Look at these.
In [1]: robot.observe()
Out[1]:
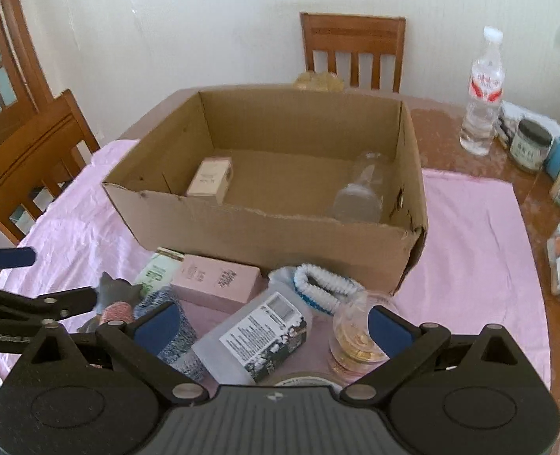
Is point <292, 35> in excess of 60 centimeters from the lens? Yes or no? yes
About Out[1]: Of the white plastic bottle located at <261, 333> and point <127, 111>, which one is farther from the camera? point <127, 111>
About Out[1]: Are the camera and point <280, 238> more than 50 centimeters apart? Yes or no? no
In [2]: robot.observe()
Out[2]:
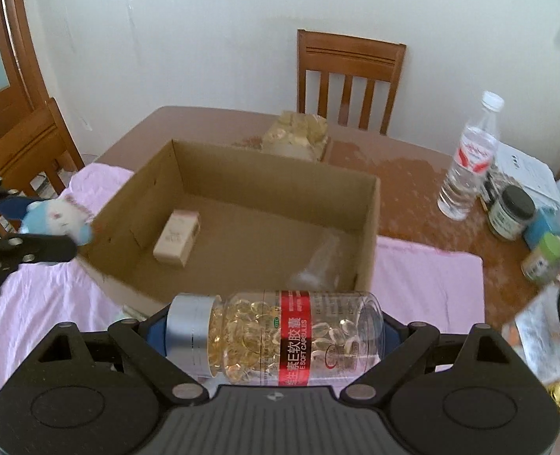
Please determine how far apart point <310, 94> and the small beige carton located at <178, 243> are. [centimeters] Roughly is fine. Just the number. 88
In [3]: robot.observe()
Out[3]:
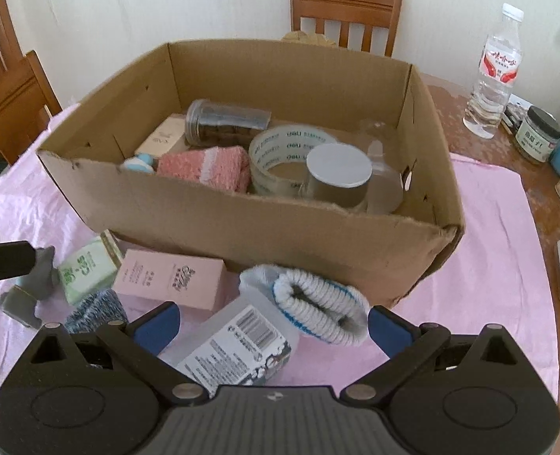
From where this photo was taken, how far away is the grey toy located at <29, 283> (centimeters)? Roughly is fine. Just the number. 17
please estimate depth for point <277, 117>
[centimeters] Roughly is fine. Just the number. 34
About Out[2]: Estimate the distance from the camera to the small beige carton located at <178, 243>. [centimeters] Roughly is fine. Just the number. 36
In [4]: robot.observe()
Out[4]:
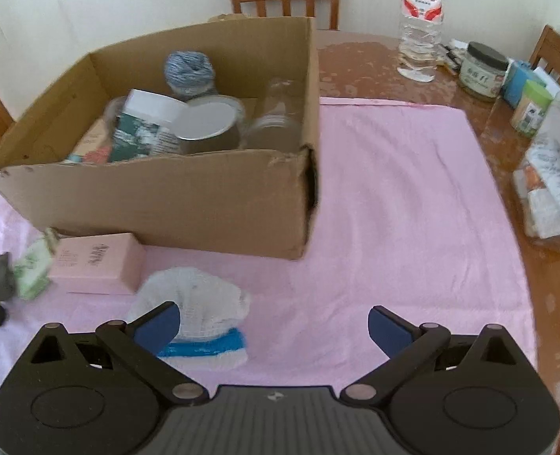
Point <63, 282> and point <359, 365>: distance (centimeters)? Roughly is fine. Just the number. 23
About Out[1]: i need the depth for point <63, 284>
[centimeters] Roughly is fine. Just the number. 30
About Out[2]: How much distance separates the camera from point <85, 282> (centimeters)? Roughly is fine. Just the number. 34
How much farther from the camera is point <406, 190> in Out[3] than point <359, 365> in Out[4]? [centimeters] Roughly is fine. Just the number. 7
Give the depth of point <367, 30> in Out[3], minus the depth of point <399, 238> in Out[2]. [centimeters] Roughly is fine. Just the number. 41
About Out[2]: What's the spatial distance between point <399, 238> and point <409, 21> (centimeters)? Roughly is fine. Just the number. 85
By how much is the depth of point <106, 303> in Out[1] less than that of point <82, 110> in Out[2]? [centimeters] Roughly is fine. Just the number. 120
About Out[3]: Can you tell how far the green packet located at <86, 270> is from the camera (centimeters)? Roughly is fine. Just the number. 20
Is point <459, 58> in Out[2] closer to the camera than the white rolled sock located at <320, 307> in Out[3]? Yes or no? no
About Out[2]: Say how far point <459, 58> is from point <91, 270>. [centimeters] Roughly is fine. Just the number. 118
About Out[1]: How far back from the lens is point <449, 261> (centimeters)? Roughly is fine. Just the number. 27
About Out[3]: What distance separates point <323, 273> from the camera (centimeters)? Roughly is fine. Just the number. 17
